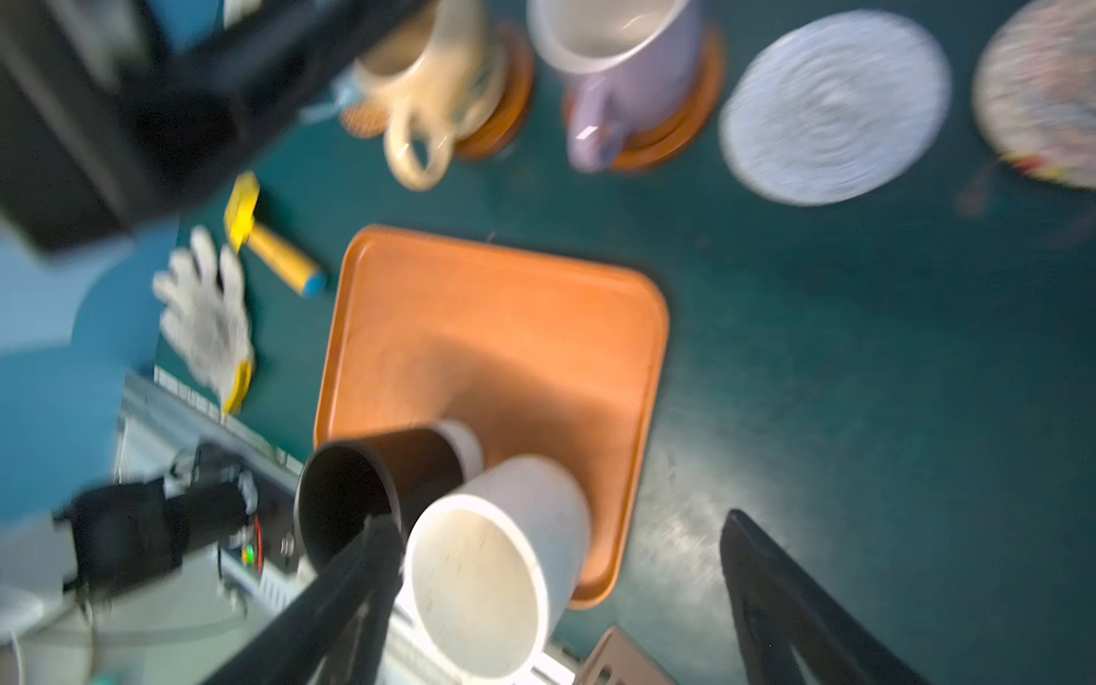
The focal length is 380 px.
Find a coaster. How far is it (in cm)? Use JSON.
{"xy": [835, 110], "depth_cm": 22.7}
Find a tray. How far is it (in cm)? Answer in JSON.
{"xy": [511, 341], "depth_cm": 30.7}
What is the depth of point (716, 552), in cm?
24.5
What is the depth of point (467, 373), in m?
0.32
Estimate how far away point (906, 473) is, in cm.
21.0
